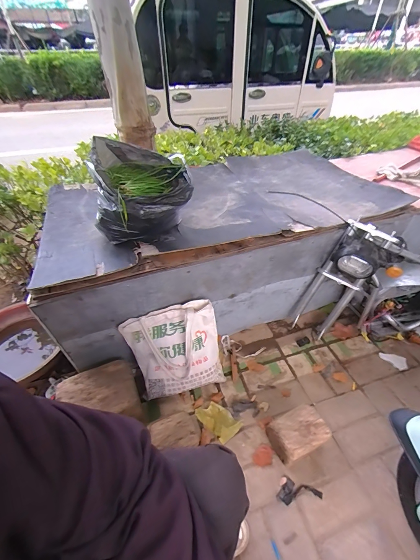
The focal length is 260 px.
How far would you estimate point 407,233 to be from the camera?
116.4 cm

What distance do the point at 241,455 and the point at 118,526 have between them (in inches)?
25.46

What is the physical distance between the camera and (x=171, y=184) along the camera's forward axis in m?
0.85

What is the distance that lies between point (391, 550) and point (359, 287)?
76.5 cm

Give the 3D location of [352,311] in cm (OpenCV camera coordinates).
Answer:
(69.9, 15.3, 126.6)

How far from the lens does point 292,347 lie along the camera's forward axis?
1.13 meters

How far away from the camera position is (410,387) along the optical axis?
99.2cm

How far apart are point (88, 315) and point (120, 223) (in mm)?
305

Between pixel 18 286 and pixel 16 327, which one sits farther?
pixel 18 286

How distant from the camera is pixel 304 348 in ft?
3.67

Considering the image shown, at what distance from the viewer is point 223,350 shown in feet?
3.68

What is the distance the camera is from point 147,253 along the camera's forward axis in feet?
2.51

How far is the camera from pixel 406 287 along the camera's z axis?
1087 millimetres

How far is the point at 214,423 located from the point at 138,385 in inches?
14.49

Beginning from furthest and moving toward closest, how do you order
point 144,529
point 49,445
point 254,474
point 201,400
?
point 201,400
point 254,474
point 144,529
point 49,445

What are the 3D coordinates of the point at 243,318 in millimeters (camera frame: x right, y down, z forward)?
(149, 169, 1145)

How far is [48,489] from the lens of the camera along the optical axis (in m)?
0.18

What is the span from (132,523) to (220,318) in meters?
0.80

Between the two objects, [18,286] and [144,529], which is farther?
[18,286]

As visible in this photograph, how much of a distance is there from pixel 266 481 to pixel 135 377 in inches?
23.37

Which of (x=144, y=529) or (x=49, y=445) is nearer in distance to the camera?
(x=49, y=445)

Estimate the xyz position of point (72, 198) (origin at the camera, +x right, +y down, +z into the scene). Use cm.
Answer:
(-62.8, -37.3, 117.7)

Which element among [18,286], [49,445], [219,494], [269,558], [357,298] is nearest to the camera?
[49,445]
